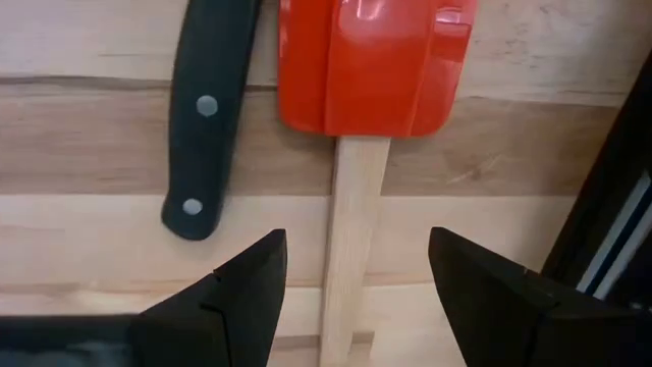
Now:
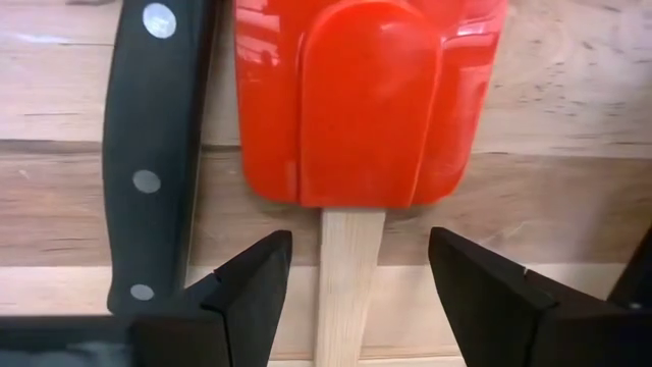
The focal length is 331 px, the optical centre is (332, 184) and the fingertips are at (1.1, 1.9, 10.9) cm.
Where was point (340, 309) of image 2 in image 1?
[349, 237]
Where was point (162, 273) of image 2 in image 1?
[209, 194]
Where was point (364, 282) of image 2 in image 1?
[369, 212]
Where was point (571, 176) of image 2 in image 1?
[533, 119]
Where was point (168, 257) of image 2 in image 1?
[214, 180]
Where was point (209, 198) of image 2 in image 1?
[247, 132]
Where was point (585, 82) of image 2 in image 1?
[543, 39]
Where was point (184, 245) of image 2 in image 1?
[226, 172]
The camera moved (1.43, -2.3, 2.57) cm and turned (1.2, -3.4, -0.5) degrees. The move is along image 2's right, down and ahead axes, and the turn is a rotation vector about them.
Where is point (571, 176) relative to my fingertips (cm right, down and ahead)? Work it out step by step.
In image 1: (533, 119)
Lens distortion: small
Without the rotation = (533, 119) rotated by (-1.2, 3.4, 0.5) degrees = (561, 126)
Disparity in y = 126 - 176 = -50 px
Pixels from centre = 126 - 184 = -58 px
Depth = (focal length * move down - pixels from centre * move ahead) / disparity = (331 * (-2.3) - (-58) * 2.57) / (-50) = (-761.3 - (-149.06)) / (-50) = -612.24 / (-50) = 12.2 cm
Right of the camera = (x - centre x) * depth / focal length = (571 - 332) * 12.2 / 331 = 8.8 cm
Down from the camera = (y - centre y) * depth / focal length = (176 - 184) * 12.2 / 331 = -0.3 cm
Offset = (right, down, depth) - fingertips = (8.8, -0.3, 12.2) - (1.1, 1.9, 10.9) = (7.7, -2.2, 1.3) cm
Between the fingers? no
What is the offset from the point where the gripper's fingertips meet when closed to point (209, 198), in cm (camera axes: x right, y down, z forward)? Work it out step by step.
In image 1: (247, 132)
Lens distortion: small
Without the rotation = (247, 132) rotated by (-1.2, 3.4, 0.5) degrees = (268, 139)
Disparity in x = 268 - 209 = 59 px
Pixels from centre = 268 - 332 = -64 px
Depth = (focal length * move right - pixels from centre * move ahead) / disparity = (331 * 1.43 - (-64) * 2.57) / 59 = (473.33 - (-164.48)) / 59 = 637.81 / 59 = 10.8 cm
Right of the camera = (x - centre x) * depth / focal length = (209 - 332) * 10.8 / 331 = -4.0 cm
Down from the camera = (y - centre y) * depth / focal length = (198 - 184) * 10.8 / 331 = 0.5 cm
Offset = (right, down, depth) - fingertips = (-4.0, 0.5, 10.8) - (1.1, 1.9, 10.9) = (-5.1, -1.4, -0.1) cm
Between the fingers? no
